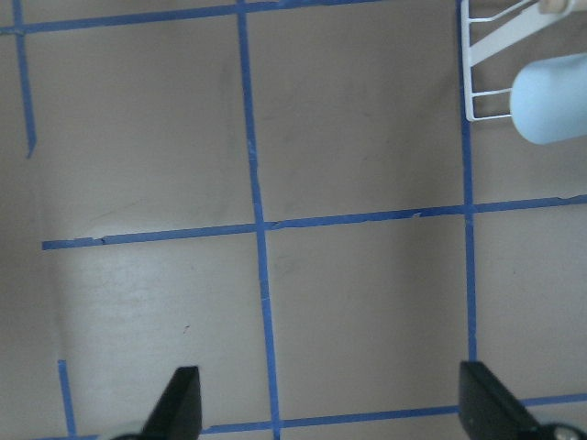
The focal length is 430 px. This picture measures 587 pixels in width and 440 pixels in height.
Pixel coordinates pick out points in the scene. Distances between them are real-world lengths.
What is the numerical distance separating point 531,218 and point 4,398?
0.656m

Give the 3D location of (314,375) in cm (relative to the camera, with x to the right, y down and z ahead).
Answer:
(2.2, 18.4, 50.6)

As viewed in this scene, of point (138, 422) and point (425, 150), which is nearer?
point (425, 150)

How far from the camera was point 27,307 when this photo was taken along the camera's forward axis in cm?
49.5

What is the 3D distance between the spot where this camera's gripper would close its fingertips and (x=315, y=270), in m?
0.332

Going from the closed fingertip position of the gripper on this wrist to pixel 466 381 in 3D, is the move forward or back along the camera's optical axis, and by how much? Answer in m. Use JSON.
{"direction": "back", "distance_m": 0.021}

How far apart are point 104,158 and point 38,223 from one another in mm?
107

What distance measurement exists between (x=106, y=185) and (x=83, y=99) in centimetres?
9.7

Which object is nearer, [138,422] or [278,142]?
[278,142]

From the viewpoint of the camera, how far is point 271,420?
512 millimetres

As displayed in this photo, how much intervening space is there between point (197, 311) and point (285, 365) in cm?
12.2

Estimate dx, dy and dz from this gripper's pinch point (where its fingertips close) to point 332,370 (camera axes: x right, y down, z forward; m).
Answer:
(0.032, 0.121, 0.345)

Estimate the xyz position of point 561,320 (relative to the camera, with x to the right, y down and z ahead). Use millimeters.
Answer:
(313, 118, 499)

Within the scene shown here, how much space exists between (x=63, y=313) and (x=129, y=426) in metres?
0.158

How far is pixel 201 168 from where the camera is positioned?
0.478 metres

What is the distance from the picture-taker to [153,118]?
472mm

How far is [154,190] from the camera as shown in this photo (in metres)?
0.481

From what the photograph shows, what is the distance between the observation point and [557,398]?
1.672 ft

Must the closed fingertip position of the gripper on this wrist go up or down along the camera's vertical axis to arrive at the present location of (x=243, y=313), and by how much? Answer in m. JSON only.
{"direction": "down", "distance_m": 0.052}

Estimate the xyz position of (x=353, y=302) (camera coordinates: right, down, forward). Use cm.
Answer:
(6.8, 9.5, 49.6)

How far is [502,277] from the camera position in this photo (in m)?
0.494

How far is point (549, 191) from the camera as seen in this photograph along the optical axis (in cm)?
48.3

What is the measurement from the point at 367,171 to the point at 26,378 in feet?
1.542

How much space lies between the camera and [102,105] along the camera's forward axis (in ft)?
1.542
